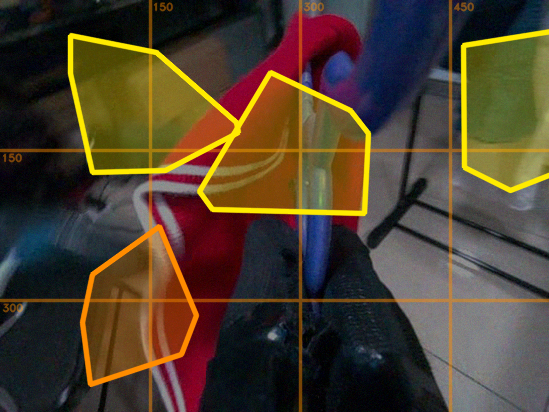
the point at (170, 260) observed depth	10.6 centimetres
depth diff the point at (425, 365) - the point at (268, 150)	-6.0 centimetres
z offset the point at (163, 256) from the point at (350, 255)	2.8 centimetres
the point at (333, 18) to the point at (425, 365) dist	10.0 centimetres
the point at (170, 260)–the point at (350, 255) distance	5.8 centimetres
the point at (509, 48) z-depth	60.2 centimetres
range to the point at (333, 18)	10.9 centimetres
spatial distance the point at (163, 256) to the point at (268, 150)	4.9 centimetres
